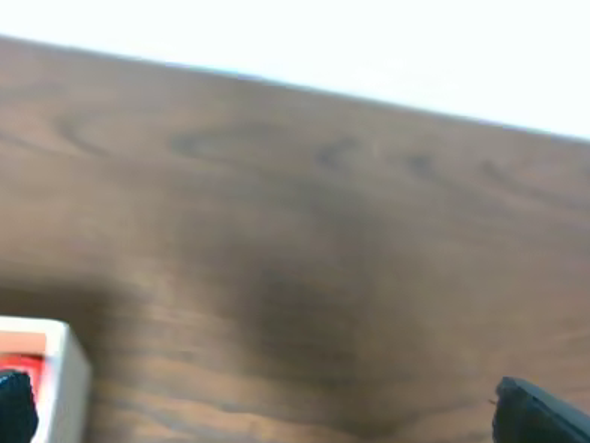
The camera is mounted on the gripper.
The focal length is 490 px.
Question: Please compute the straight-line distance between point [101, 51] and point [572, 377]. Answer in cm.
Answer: It comes to 51.9 centimetres.

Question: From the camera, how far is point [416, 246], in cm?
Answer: About 44.5 centimetres.

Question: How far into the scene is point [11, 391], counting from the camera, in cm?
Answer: Roughly 8.7 centimetres from the viewpoint.

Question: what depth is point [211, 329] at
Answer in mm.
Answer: Roughly 363 millimetres from the viewpoint.

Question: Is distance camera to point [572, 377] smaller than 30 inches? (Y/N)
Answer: Y

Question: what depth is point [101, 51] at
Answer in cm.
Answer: The camera is 47.6 centimetres from point [101, 51].

